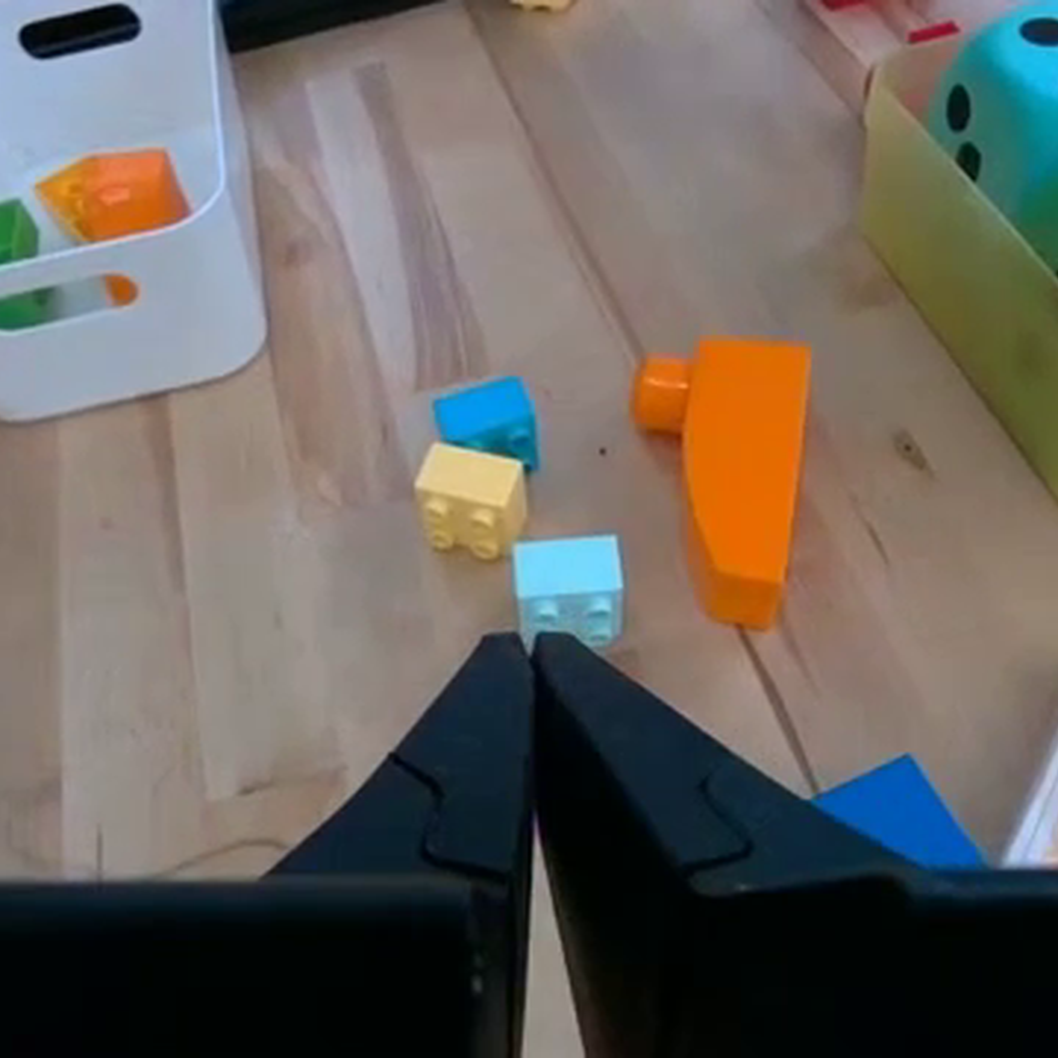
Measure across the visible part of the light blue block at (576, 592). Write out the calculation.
Real size ≈ 3.2 cm
Opposite edges: (512, 592), (621, 592)
Apparent size = 621 - 512 = 109 px
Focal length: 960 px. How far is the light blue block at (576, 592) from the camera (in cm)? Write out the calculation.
Depth = focal length · real size / apparent size = 960 · 3.2 / 109 = 28.2 cm
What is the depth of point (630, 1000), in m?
0.075
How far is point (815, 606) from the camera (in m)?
0.306
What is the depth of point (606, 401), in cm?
36.2
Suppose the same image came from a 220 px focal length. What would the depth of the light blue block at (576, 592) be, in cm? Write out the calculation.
Depth = focal length · real size / apparent size = 220 · 3.2 / 109 = 6.5 cm
